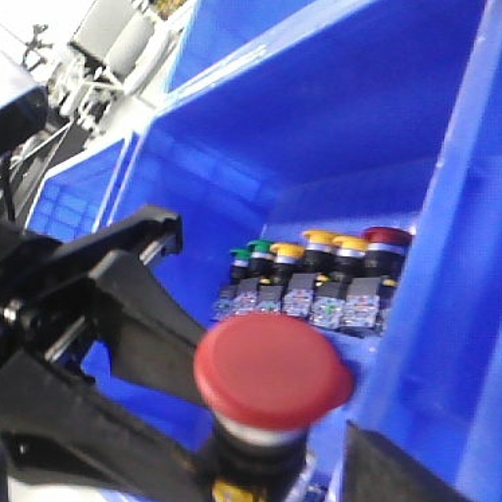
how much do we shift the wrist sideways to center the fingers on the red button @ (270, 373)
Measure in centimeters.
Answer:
right by 2.5 cm
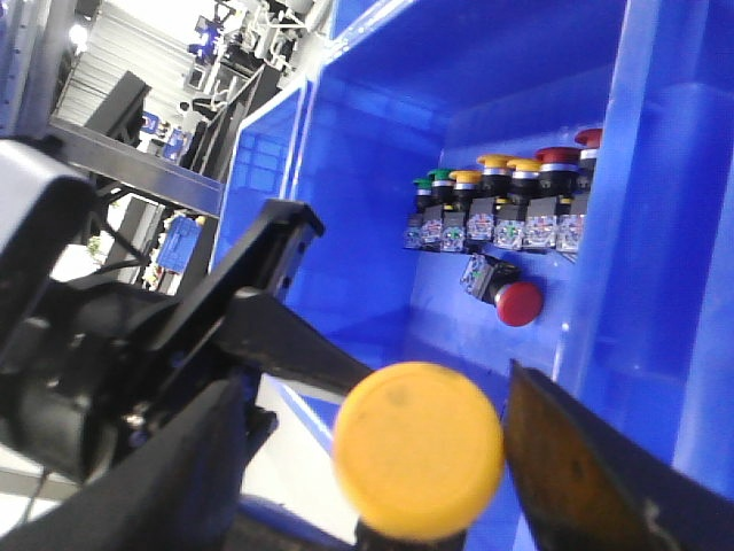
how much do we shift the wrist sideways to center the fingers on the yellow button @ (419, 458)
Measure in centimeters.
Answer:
right by 0.8 cm
